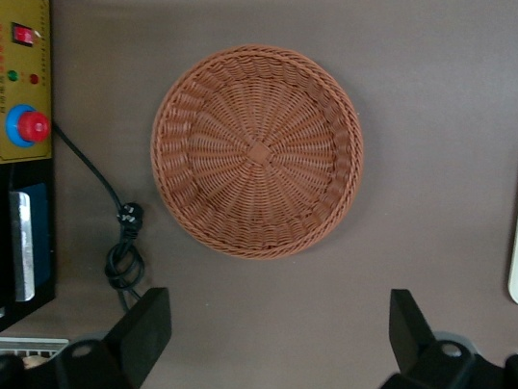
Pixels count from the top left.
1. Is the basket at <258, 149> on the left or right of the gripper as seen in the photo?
left
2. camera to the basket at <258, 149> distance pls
approx. 550 mm
